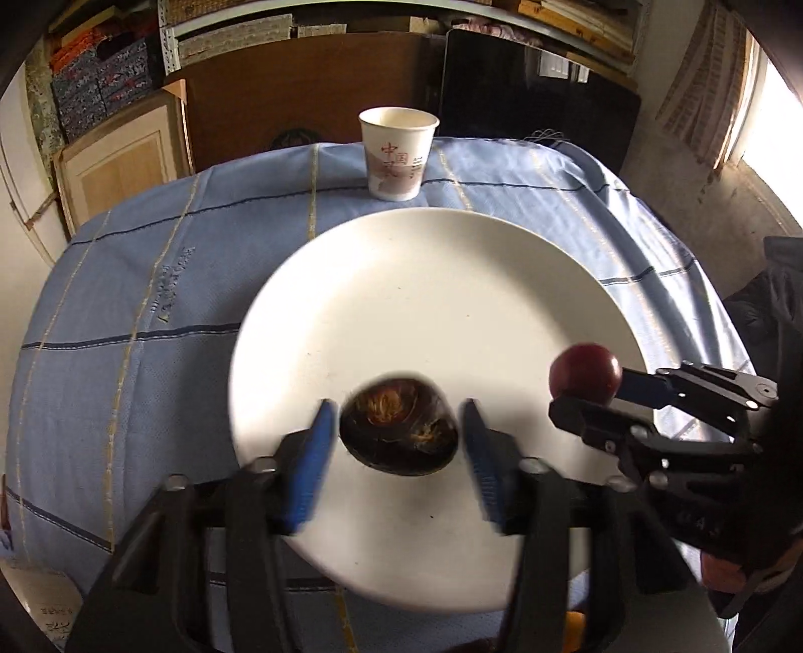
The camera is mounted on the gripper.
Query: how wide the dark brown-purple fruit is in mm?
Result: 44
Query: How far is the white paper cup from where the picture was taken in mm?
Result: 244
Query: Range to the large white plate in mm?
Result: 222
